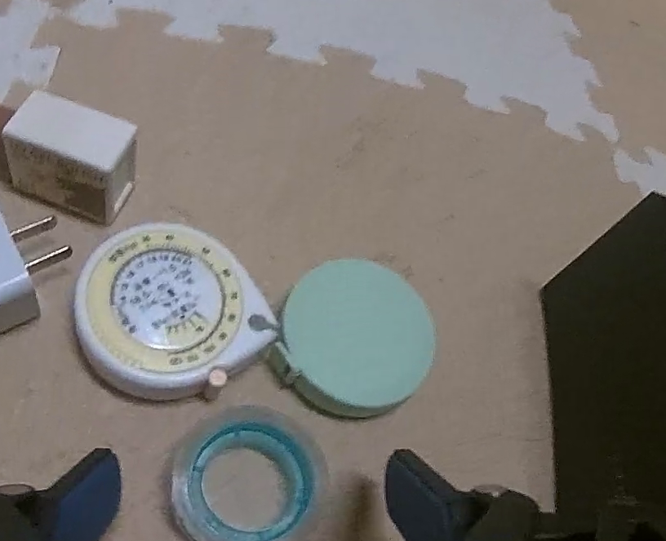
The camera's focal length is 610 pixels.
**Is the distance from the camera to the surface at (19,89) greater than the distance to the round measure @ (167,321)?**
yes

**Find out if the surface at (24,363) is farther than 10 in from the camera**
no

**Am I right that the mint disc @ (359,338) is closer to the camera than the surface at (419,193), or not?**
yes

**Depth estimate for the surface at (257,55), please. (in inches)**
The depth is 9.8 in.

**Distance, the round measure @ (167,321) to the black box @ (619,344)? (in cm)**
It comes to 14.0 cm.

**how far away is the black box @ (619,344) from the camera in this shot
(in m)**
Estimated at 0.180 m.

